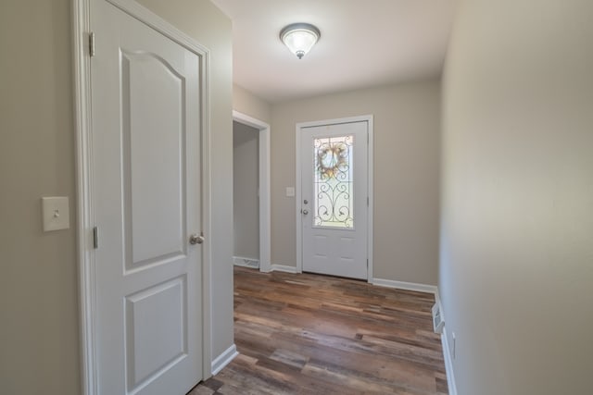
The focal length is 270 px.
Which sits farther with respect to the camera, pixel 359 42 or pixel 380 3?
pixel 359 42

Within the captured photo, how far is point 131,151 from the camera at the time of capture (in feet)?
4.25

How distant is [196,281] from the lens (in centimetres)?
168

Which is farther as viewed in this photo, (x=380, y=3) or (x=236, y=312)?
(x=236, y=312)

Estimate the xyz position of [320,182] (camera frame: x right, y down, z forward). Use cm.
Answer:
(32, -20, 367)

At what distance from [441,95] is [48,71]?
3150 mm

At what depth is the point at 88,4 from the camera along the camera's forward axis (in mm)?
1097

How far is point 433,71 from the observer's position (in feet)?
9.34

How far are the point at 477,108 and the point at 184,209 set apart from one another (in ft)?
5.12

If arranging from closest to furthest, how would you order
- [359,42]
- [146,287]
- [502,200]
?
1. [502,200]
2. [146,287]
3. [359,42]

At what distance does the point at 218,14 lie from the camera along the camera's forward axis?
1827 mm

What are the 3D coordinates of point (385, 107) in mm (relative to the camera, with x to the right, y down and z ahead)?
(1082, -1087, 3281)

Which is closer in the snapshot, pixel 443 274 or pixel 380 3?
pixel 380 3

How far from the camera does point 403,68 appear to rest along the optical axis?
279 centimetres

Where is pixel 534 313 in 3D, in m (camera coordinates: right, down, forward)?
(0.52, 0.25, 0.59)

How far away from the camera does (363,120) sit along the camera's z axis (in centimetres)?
339

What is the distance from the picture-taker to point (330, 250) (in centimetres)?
367

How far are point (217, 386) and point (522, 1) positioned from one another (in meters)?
2.23

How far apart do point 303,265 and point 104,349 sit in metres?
2.82

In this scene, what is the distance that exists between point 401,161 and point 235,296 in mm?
2497

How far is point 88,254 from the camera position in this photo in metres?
1.13

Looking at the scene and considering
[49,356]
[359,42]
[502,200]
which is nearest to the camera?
[502,200]

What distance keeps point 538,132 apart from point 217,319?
1907mm
